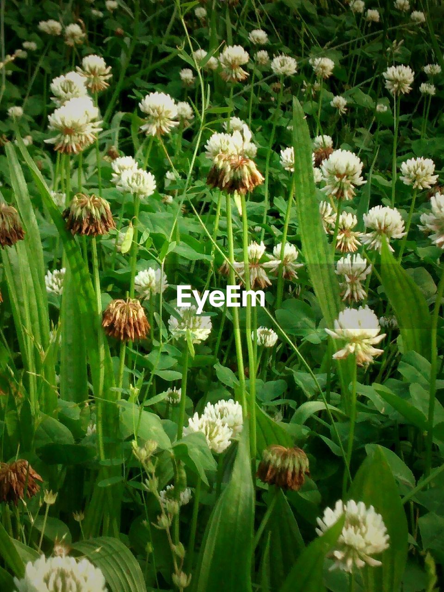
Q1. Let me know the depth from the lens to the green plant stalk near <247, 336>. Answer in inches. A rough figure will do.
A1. Depth: 15 inches.

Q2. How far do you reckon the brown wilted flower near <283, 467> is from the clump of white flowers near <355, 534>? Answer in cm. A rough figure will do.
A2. Roughly 4 centimetres in a straight line.

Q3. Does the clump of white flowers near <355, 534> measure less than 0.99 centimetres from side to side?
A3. No.

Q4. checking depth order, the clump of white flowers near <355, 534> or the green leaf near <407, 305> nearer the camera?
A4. The clump of white flowers is closer.

